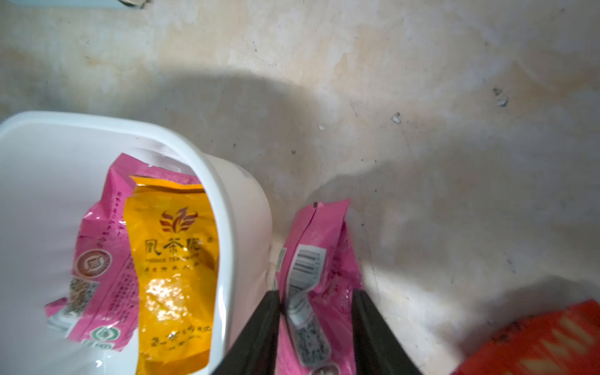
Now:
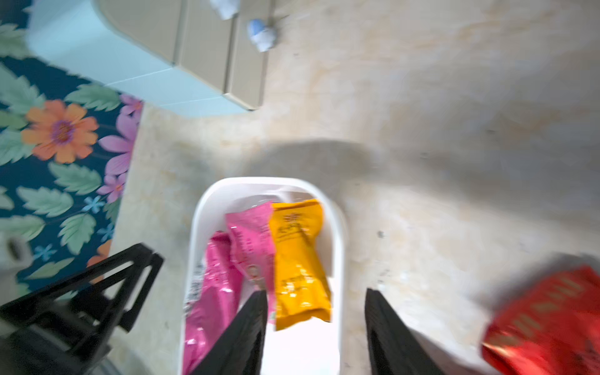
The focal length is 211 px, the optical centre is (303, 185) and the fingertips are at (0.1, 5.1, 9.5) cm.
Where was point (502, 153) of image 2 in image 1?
[508, 127]
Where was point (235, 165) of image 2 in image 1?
[106, 102]
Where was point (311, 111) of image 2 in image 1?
[233, 23]
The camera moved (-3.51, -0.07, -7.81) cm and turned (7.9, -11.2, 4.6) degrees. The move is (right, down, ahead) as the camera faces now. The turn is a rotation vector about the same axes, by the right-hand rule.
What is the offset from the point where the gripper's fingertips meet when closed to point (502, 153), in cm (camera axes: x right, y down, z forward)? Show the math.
Same point in image 1: (508, 127)
Lens distortion: small
Without the rotation = (508, 127) rotated by (-7.9, 11.2, -4.6) degrees = (591, 126)
Shift in x = 591 − 502 = 89 px
Pixels from centre = 591 − 303 = 288 px
Depth = (focal length × move right − pixels from centre × move ahead) / shift = (211 × (-3.51) − 288 × (-7.81)) / 89 = (-740.61 − (-2249.28)) / 89 = 1508.67 / 89 = 17.0 cm
Right of the camera ≈ 16.1 cm
Down from the camera ≈ -2.4 cm
Offset = (right, down, depth) − fingertips = (16.1, -2.4, 17.0) − (0.1, 5.1, 9.5) = (16.0, -7.5, 7.5) cm
Between the fingers? no
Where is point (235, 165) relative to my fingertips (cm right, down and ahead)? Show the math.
Same point in image 1: (106, 102)
Lens distortion: small
Without the rotation = (106, 102) rotated by (-7.9, 11.2, -4.6) degrees = (173, 155)
Shift in x = 173 − 235 = -62 px
Pixels from centre = 173 − 303 = -130 px
Depth = (focal length × move right − pixels from centre × move ahead) / shift = (211 × (-3.51) − (-130) × (-7.81)) / (-62) = (-740.61 − 1015.3) / (-62) = -1755.91 / (-62) = 28.3 cm
Right of the camera ≈ -9.2 cm
Down from the camera ≈ -2.5 cm
Offset = (right, down, depth) − fingertips = (-9.2, -2.5, 28.3) − (0.1, 5.1, 9.5) = (-9.3, -7.6, 18.8) cm
Between the fingers? no
